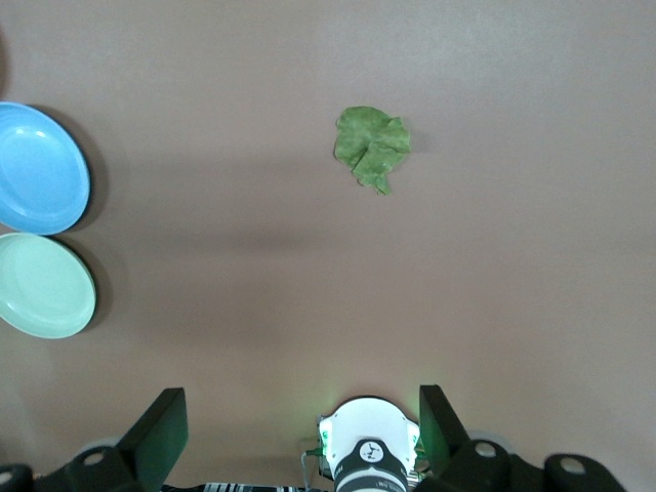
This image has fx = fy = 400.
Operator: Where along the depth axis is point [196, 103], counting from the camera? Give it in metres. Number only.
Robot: 0.560
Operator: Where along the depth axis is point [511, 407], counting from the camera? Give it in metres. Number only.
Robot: 0.709
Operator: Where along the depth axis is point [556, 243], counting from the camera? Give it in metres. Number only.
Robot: 0.596
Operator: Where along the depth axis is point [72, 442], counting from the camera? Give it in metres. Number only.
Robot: 0.820
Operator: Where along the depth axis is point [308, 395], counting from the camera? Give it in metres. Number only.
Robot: 0.731
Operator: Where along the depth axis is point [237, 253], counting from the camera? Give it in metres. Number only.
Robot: 0.639
